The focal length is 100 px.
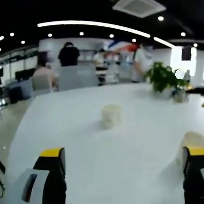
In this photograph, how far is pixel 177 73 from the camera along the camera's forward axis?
2.097 ft

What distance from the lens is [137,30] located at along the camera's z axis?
12.320ft

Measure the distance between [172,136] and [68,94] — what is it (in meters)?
0.84

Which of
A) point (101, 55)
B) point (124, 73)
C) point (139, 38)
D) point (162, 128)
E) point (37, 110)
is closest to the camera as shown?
point (162, 128)

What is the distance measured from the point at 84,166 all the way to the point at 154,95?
0.83 metres

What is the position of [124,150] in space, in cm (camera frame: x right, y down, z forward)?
(6.6, 15.2, 29.5)

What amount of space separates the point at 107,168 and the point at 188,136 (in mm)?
226

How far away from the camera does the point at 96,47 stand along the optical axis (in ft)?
15.81

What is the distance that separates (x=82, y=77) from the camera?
3.734 ft

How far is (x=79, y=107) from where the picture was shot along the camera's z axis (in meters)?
0.63

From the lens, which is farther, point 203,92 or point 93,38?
point 93,38

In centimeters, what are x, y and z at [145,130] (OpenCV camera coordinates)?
(17.5, 11.7, 38.5)

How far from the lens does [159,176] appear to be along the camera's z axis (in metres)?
0.18

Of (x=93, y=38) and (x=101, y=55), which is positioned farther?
(x=93, y=38)

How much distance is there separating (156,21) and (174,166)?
4.28 meters

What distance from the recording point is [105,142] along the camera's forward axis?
1.114 ft

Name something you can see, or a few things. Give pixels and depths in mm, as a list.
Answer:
- big white counter (81, 130): 405 mm

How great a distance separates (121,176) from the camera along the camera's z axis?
206 mm
